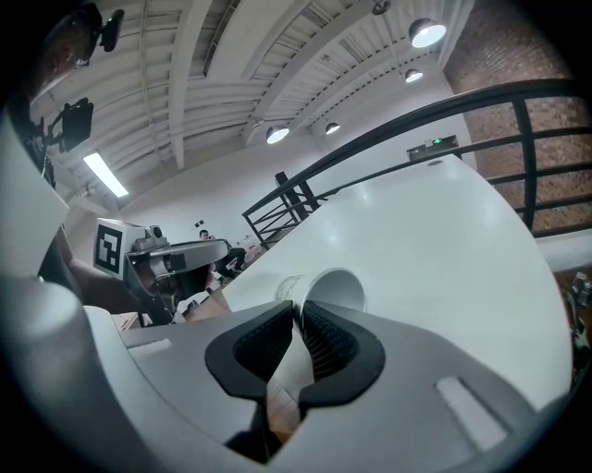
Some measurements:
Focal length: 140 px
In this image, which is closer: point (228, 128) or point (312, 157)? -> point (228, 128)
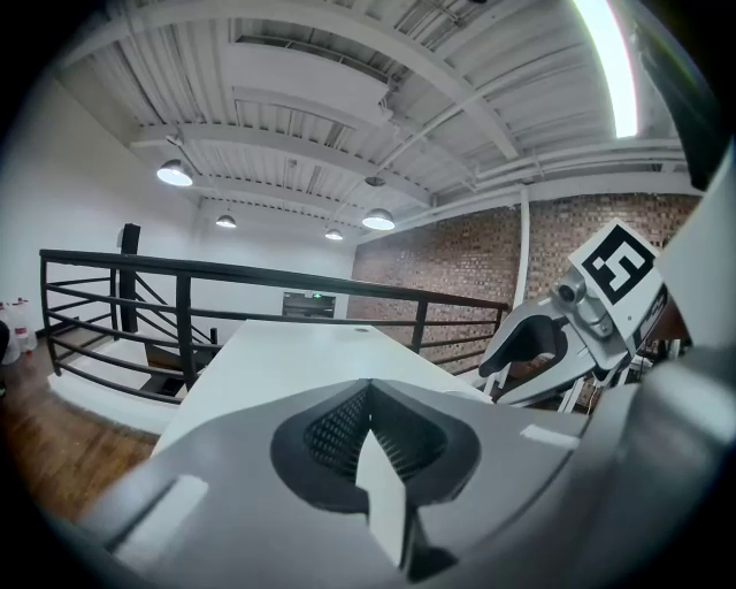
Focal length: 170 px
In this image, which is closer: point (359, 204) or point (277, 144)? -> point (277, 144)
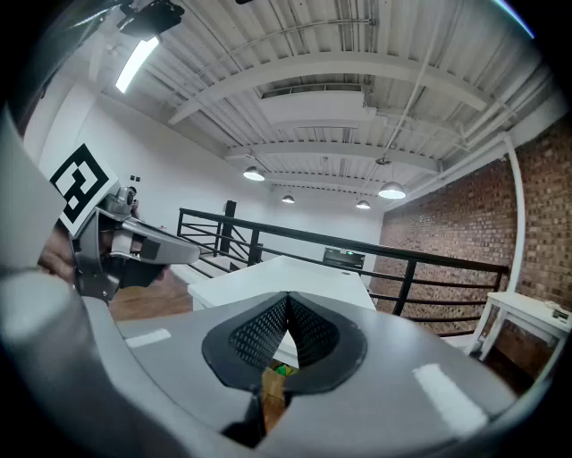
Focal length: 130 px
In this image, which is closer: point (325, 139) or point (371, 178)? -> point (325, 139)
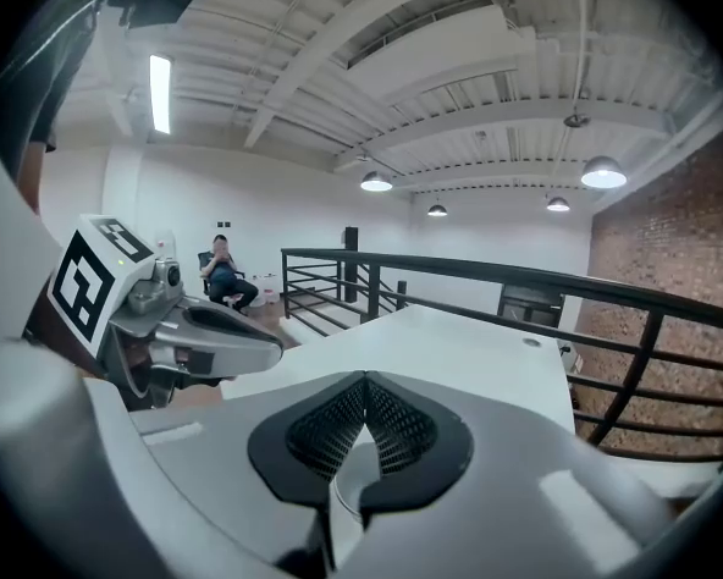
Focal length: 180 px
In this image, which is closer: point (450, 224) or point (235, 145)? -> point (235, 145)
